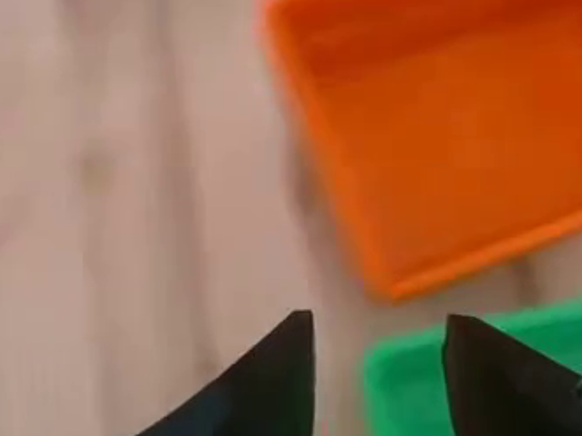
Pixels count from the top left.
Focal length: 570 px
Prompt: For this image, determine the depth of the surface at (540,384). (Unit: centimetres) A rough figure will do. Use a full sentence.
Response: The surface at (540,384) appears at a camera distance of 7 cm.

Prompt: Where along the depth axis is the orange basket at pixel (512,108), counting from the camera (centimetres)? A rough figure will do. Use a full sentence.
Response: Measured from the camera, the orange basket at pixel (512,108) is 25 cm away.

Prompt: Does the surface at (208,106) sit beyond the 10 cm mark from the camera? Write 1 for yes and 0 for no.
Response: 1

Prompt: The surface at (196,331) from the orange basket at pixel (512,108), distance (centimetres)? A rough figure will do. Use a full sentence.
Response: Taking depth into account, the surface at (196,331) and the orange basket at pixel (512,108) are 17 cm apart.

